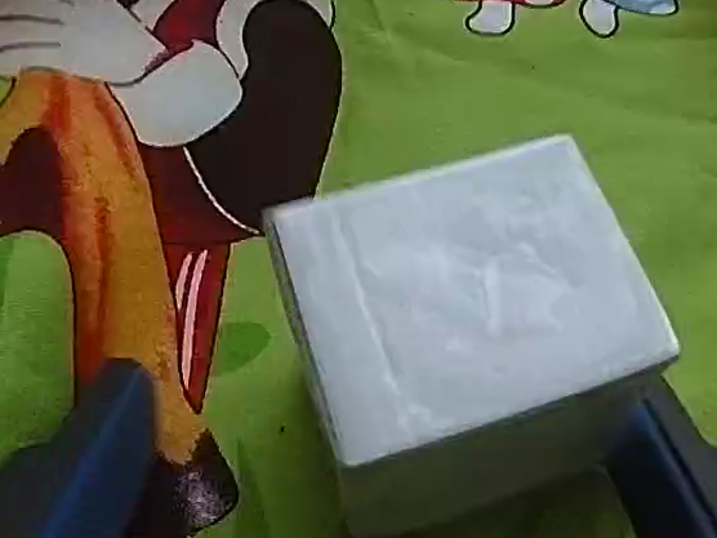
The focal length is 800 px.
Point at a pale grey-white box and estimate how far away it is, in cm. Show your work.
Position in the image: (475, 330)
Edge pixels: (307, 381), (650, 283)
Size in the image = sqrt((650 - 307)**2 + (381 - 283)**2) = 357 px
Physical size ~ 3.9 cm
Depth = focal length * physical size / size in the image = 800 * 3.9 / 357 = 8.7 cm
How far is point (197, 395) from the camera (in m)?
0.125
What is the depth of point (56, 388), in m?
0.105
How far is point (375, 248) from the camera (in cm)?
9.1
